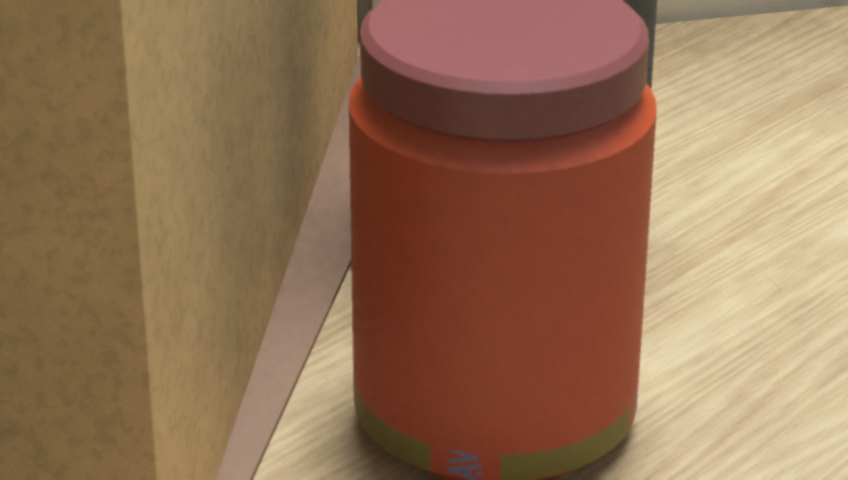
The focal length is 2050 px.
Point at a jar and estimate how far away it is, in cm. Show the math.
Pixel: (499, 232)
Endpoints: (351, 240), (647, 240)
Apparent span = 647 - 351 = 296 px
Real span ~ 7.1 cm
Distance from the camera = focal length * real span / apparent span = 2050 * 7.1 / 296 = 49.2 cm
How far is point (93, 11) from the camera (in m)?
0.39
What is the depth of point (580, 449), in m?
0.50
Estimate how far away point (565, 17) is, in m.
0.48
